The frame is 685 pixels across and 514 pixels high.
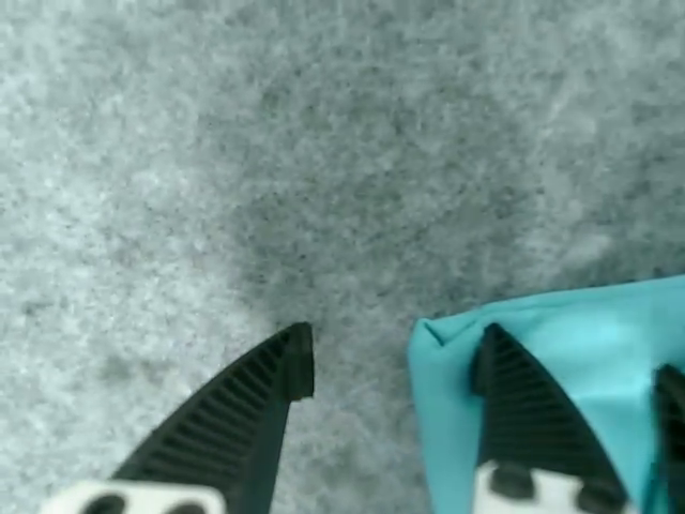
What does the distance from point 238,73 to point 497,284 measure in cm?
7.8

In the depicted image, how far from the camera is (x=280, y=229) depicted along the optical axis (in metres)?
0.115

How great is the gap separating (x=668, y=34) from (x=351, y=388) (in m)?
0.109

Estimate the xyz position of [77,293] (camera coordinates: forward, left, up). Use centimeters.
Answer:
(11.9, 6.5, -0.9)

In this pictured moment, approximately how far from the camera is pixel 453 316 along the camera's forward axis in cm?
12.2

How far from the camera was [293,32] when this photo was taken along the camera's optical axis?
3.98 inches

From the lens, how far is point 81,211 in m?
0.112

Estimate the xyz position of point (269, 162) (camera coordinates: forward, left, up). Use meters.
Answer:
(0.110, 0.016, 0.022)

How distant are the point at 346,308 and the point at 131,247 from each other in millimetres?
54

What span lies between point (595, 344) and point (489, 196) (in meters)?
0.043

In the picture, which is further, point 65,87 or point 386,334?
point 386,334

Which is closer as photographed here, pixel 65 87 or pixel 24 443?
pixel 65 87

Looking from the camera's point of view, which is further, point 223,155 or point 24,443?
point 24,443

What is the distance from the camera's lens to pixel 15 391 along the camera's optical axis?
12.8 centimetres

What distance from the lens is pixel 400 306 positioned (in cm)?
12.1

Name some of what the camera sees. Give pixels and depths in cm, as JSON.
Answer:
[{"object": "teal cloth", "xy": [600, 343], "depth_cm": 11.5}]

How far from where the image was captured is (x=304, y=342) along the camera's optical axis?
112mm

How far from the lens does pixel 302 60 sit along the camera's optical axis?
103 mm
